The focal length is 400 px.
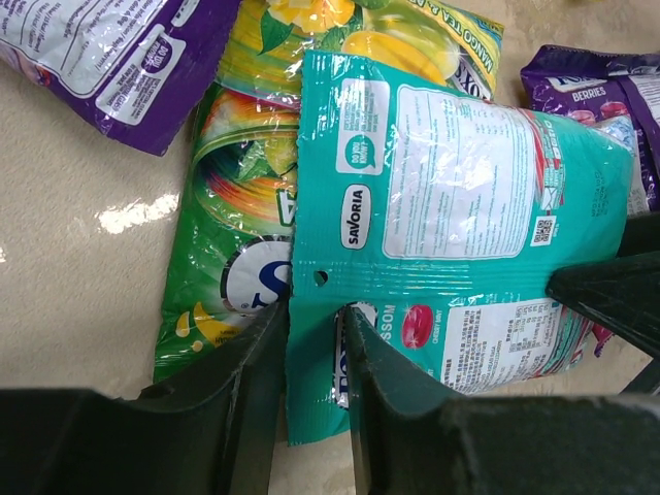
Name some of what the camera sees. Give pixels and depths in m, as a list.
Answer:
- teal candy bag [454, 196]: 0.136 m
- green bag [232, 237]: 0.126 m

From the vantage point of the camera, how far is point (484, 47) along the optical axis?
0.16 metres

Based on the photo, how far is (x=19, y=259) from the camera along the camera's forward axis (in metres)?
0.12

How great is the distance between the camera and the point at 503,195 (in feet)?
0.47

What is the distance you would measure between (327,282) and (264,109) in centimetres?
5.8

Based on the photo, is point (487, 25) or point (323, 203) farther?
point (487, 25)

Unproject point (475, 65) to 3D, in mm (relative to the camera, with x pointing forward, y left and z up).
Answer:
(158, -55, 73)

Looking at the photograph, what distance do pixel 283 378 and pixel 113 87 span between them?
0.10 metres

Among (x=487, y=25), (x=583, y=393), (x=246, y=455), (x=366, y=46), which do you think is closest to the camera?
(x=246, y=455)

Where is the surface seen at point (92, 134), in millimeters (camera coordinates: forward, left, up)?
(127, 78, 37)

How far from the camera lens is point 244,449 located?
3.27 inches

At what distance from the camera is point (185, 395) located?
0.235ft

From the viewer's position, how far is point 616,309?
15.1 cm

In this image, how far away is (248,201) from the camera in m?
0.12

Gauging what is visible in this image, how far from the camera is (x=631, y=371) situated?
25.0 cm

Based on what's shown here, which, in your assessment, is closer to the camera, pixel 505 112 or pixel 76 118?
pixel 76 118

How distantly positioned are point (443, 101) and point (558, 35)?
0.555ft

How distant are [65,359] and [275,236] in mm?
73
